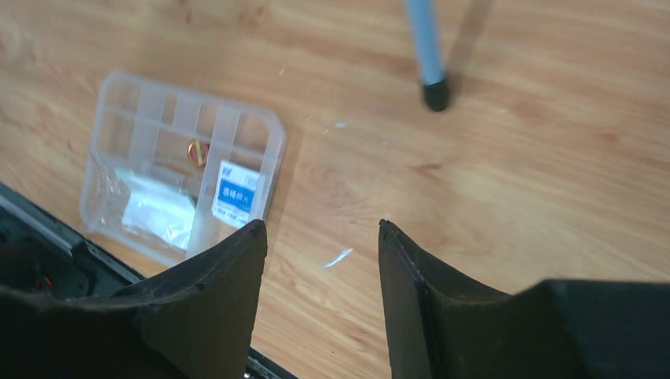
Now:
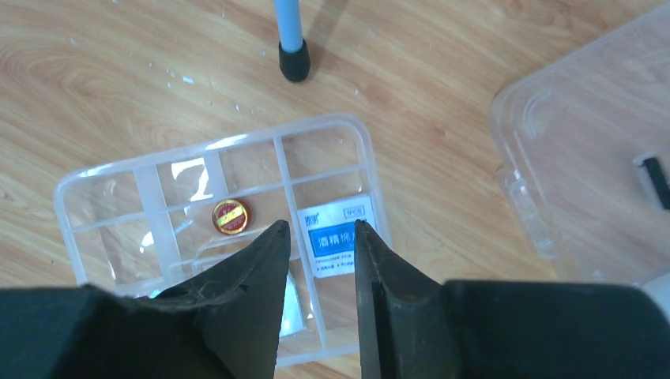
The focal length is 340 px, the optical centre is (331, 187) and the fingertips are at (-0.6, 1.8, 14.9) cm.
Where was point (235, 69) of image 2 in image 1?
[380, 110]
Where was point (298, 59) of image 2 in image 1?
[437, 90]
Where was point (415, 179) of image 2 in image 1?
[584, 194]
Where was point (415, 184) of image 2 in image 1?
[583, 199]
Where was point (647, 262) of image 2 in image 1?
out of view
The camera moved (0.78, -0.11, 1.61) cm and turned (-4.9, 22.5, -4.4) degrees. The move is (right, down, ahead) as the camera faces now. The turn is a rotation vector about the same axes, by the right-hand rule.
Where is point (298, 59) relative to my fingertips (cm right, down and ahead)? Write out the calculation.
Same point in image 1: (437, 90)
Lens distortion: small, but there's too little parallax to triangulate reliably
Depth ≈ 20.5 cm
Right of the camera = (x - centre x) × depth / focal length = (298 - 331) × 20.5 / 340 = -2.0 cm
Down from the camera = (y - centre y) × depth / focal length = (59 - 187) × 20.5 / 340 = -7.7 cm
From the fingertips = (right, down, depth) - fingertips = (-2.0, -7.7, 20.5) - (-0.6, 1.8, 14.9) = (-1.4, -9.5, 5.6) cm
Would the fingertips close on that exact spot? no
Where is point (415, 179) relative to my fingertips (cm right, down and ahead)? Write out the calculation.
Same point in image 1: (584, 194)
Lens distortion: small
Without the rotation = (584, 194) rotated by (4.9, -22.5, 4.4) degrees = (417, 177)
Disparity in x = 417 - 415 = 2 px, too small to triangulate
Depth ≈ 23.8 cm
Right of the camera = (x - centre x) × depth / focal length = (415 - 331) × 23.8 / 340 = 5.9 cm
Down from the camera = (y - centre y) × depth / focal length = (179 - 187) × 23.8 / 340 = -0.6 cm
From the fingertips = (right, down, depth) - fingertips = (5.9, -0.6, 23.8) - (-0.6, 1.8, 14.9) = (6.5, -2.4, 8.9) cm
Would the fingertips close on that exact spot? no
